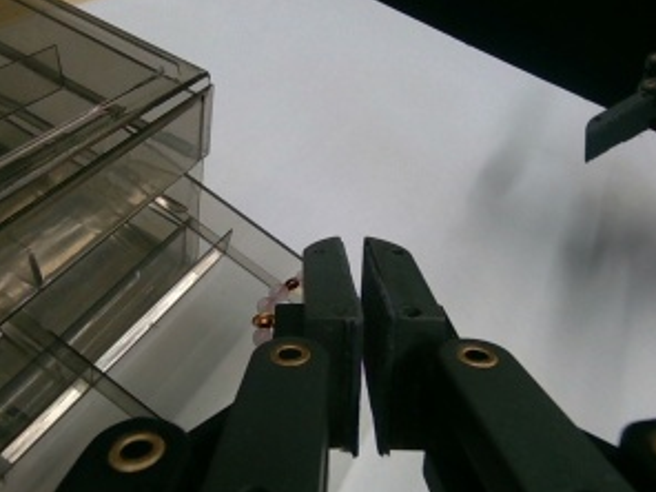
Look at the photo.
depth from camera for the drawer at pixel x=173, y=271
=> about 8.7 inches
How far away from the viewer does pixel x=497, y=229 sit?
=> about 12.5 inches
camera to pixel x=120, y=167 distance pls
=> about 5.6 inches
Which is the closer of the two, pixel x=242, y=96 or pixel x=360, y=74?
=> pixel x=242, y=96
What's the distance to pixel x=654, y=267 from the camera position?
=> about 13.1 inches
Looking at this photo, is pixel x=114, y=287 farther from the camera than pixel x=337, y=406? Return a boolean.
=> true
